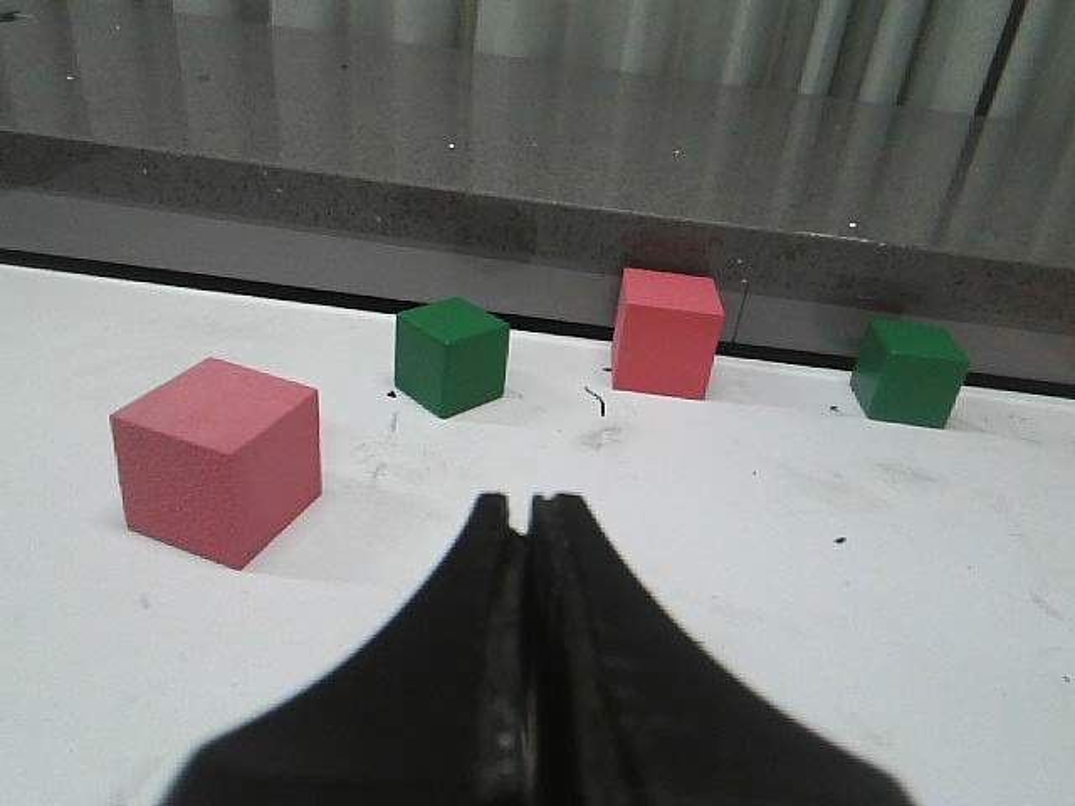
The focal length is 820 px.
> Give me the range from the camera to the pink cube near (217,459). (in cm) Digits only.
32.6
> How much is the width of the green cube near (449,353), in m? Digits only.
0.066
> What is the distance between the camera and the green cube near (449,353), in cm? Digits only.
45.4
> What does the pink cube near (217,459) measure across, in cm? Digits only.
9.6
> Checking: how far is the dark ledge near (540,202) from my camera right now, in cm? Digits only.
54.6
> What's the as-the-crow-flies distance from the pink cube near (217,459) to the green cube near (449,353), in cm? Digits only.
15.6
